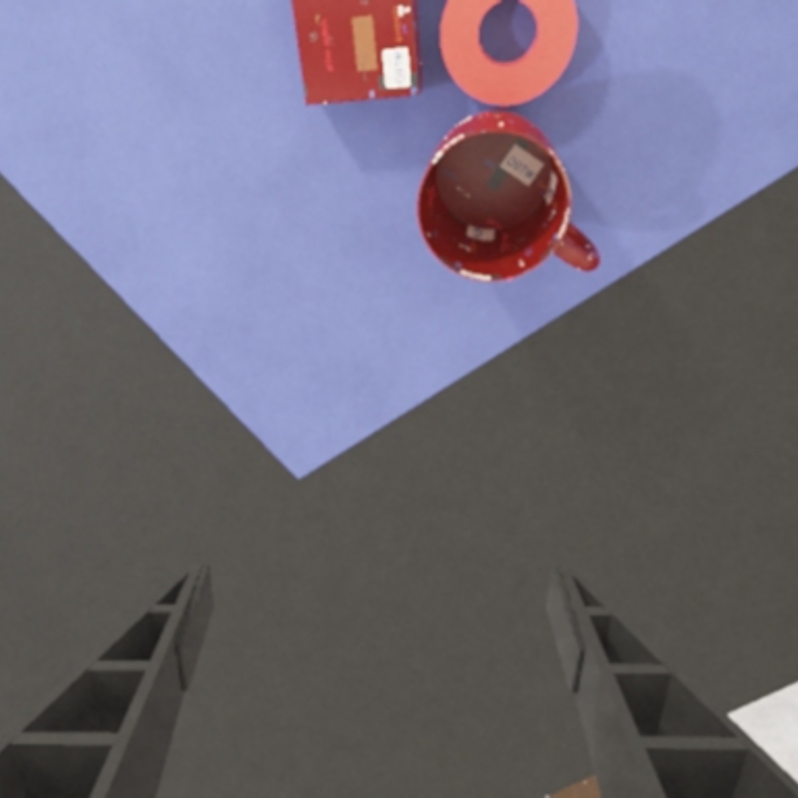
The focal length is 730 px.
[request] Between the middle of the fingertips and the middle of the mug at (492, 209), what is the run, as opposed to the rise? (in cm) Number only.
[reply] 2.7
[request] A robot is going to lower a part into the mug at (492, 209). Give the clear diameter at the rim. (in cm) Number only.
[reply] 7.4
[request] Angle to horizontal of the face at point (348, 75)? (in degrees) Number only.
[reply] 0
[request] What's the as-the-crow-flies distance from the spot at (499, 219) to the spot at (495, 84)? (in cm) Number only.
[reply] 7.9
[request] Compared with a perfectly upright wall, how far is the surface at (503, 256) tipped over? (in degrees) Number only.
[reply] 2
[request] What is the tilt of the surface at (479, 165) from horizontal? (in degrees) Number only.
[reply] 0
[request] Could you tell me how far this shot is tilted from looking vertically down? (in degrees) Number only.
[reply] 30
